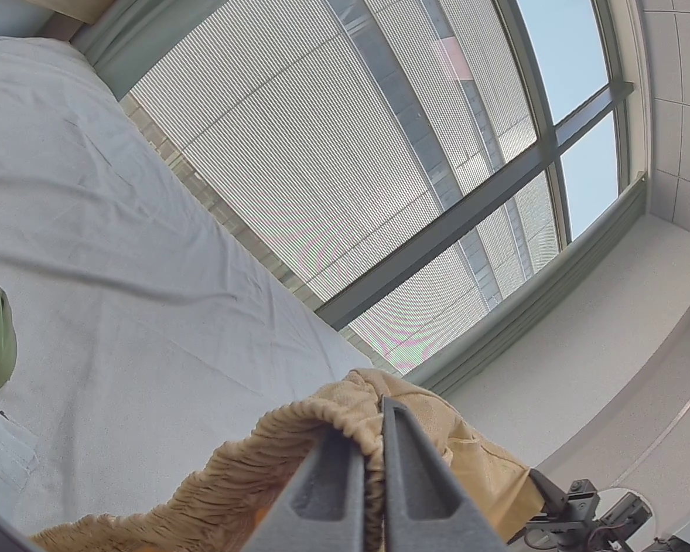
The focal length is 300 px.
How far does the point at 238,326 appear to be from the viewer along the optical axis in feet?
2.474

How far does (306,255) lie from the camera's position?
1.437 m

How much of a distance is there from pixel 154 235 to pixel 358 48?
102.7cm

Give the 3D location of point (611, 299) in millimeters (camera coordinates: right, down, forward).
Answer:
(1962, 225, 1777)

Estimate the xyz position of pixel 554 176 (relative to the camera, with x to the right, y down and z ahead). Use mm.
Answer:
(1315, -608, 1586)

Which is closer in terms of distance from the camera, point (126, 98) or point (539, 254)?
point (126, 98)

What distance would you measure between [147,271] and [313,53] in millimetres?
988

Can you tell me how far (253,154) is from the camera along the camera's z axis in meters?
1.121

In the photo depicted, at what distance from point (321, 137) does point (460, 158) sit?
2.433 feet

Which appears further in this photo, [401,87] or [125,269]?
[401,87]

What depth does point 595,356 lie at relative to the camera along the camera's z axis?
5.388ft

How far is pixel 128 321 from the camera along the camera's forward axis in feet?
1.428

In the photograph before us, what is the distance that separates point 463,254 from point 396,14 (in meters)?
1.260

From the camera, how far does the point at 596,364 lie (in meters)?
1.612

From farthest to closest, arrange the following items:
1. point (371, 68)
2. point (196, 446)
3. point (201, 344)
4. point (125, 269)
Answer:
point (371, 68), point (201, 344), point (125, 269), point (196, 446)

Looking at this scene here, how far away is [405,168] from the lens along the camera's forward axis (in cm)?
136.4

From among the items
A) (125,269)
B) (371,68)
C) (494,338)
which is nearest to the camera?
(125,269)

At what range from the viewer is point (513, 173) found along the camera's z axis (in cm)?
148.0

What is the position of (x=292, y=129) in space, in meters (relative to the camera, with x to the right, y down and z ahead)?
(-0.215, -0.575, 1.117)

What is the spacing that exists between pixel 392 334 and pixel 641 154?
2421 mm

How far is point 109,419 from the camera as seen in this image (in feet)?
1.017

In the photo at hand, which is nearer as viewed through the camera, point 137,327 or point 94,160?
point 137,327

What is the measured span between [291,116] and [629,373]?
243.3 centimetres
